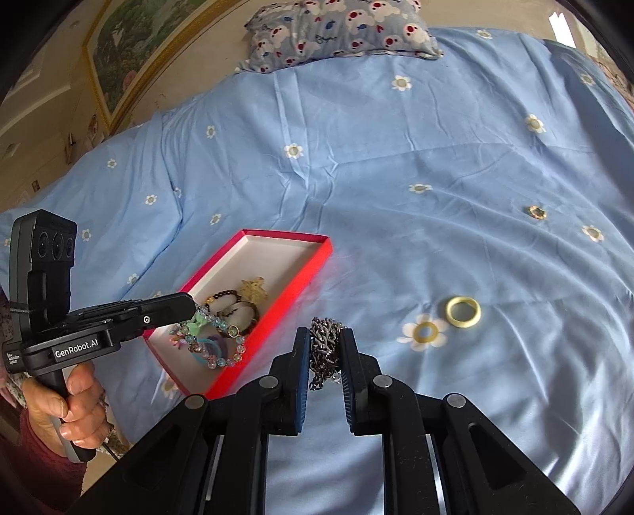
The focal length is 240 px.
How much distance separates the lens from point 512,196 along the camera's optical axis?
0.31m

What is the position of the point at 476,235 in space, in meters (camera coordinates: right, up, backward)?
(0.199, 0.046, -0.267)

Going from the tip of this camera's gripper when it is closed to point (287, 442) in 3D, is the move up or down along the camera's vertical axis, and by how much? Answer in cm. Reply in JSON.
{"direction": "down", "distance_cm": 10.7}

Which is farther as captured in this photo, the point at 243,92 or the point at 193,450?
the point at 243,92

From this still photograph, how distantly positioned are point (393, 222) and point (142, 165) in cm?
98.8

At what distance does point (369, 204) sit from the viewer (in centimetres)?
43.0

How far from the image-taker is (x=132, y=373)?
0.34 metres

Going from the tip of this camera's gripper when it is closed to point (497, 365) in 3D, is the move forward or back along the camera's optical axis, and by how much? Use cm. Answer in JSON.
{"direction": "forward", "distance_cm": 2.7}

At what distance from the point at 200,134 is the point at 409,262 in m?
0.77

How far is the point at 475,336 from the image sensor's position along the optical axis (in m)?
0.19

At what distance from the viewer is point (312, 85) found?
50.1 centimetres

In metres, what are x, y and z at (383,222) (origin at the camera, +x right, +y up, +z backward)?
(0.095, 0.076, -0.366)

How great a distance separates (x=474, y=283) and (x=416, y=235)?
0.12 meters

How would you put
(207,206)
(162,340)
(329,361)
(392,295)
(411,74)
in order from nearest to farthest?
(329,361) < (392,295) < (162,340) < (411,74) < (207,206)

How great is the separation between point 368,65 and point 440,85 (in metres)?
0.18

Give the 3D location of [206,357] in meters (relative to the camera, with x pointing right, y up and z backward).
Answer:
(-0.146, -0.109, -0.268)

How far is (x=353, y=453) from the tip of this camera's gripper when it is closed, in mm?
101

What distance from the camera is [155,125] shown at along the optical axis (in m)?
0.75

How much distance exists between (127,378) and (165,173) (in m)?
0.78

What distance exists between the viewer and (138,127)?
0.75 m

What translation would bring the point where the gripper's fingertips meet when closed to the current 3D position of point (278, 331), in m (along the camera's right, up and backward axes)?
(-0.053, -0.036, -0.154)

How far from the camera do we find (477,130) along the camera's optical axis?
37.6 centimetres

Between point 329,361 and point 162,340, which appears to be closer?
point 329,361

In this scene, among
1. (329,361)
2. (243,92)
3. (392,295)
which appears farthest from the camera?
(243,92)

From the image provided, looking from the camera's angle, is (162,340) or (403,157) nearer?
(162,340)

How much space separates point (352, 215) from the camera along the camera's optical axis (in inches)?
16.51

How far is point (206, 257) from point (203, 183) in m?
0.36
